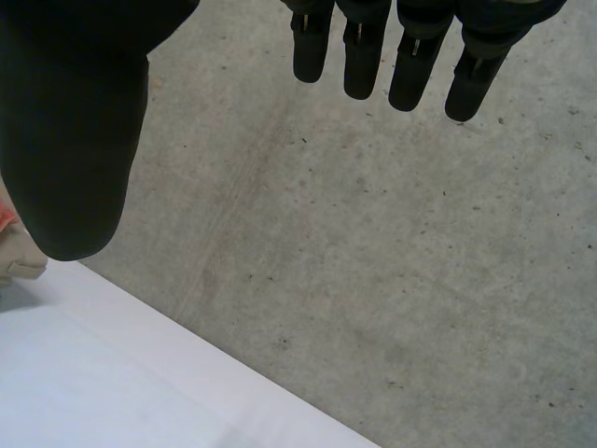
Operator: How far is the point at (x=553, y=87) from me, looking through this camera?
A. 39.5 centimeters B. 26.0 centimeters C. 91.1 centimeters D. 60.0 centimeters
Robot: D. 60.0 centimeters
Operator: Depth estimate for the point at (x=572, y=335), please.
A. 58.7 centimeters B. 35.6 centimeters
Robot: A. 58.7 centimeters
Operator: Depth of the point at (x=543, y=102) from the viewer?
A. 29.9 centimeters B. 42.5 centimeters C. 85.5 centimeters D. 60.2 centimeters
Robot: D. 60.2 centimeters
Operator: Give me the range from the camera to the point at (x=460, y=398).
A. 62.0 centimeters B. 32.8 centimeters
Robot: A. 62.0 centimeters
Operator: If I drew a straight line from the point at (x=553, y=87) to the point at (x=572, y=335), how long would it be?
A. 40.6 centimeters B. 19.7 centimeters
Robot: A. 40.6 centimeters
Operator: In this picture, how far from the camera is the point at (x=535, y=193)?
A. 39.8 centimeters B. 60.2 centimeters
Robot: B. 60.2 centimeters
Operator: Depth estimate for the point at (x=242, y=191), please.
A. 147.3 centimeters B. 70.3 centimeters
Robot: B. 70.3 centimeters
